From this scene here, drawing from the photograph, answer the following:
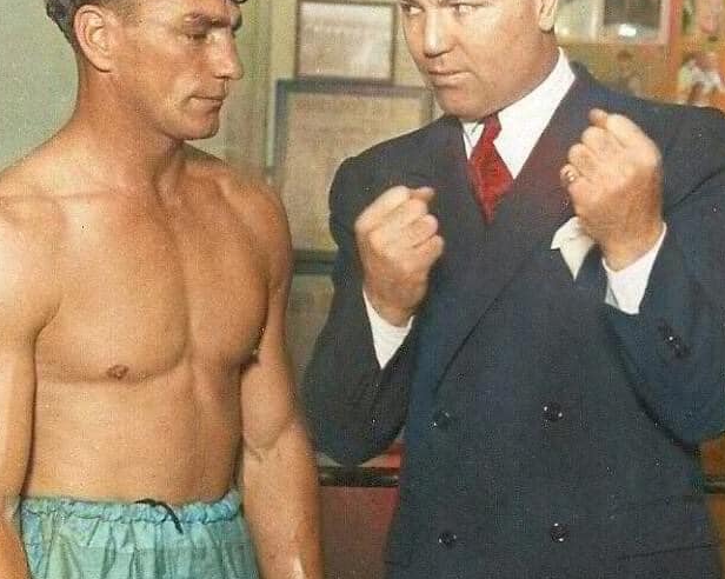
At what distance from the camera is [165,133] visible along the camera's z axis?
4.94 ft

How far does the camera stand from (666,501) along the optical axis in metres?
1.50

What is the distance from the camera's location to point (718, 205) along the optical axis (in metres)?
1.47

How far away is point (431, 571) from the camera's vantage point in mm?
1557

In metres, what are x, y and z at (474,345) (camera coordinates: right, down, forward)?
(0.11, 0.06, 1.55)

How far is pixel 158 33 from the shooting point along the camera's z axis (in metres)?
1.49

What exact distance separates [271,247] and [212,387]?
166mm

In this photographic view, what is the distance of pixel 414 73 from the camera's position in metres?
1.88

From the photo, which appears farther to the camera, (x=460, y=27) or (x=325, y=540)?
(x=325, y=540)

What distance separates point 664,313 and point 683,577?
0.28 m

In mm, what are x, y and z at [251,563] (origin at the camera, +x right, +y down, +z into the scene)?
(-110, 271, 1554)

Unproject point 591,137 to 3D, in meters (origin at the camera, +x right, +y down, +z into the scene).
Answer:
(0.20, -0.13, 1.36)

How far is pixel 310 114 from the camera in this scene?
6.14 feet

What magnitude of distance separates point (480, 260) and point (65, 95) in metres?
0.62

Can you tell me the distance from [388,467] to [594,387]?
34 cm

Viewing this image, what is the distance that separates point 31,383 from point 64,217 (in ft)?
0.52

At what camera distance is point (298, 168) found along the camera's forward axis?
73.3 inches

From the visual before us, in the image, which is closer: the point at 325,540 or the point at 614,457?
the point at 614,457

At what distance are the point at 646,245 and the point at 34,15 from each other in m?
0.87

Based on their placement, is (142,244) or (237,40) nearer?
(142,244)

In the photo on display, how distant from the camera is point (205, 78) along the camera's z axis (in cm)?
149
